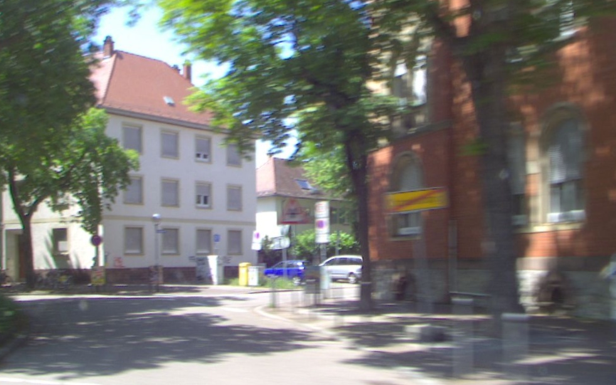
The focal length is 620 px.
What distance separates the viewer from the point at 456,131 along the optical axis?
18748 millimetres

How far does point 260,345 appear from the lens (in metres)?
11.2

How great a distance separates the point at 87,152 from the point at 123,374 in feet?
78.5

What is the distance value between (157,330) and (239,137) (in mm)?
8150

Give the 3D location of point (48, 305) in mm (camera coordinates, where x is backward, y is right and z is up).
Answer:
(-21387, -9361, -3880)

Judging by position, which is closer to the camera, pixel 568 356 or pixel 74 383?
pixel 74 383

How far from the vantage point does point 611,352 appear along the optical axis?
9.07 meters

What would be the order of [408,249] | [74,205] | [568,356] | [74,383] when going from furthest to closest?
1. [74,205]
2. [408,249]
3. [568,356]
4. [74,383]

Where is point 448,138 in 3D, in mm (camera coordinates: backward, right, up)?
(-18910, 4147, 1508)

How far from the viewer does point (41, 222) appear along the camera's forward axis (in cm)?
3792

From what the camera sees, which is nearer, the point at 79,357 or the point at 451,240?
the point at 79,357

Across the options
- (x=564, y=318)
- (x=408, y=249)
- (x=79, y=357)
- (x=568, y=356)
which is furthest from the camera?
(x=408, y=249)

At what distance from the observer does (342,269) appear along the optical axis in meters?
39.4

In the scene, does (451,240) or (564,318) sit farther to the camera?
(451,240)

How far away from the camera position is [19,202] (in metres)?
33.1

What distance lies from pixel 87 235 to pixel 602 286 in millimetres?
30540

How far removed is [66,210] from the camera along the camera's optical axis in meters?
37.3

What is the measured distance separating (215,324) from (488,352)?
7.47 metres

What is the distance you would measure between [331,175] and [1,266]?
23.8 meters

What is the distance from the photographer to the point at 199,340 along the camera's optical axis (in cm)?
1179

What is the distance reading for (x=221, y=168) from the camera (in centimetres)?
4303

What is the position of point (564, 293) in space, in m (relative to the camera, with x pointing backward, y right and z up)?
(-14.14, 5.79, -2.23)

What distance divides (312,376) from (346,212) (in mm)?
40492
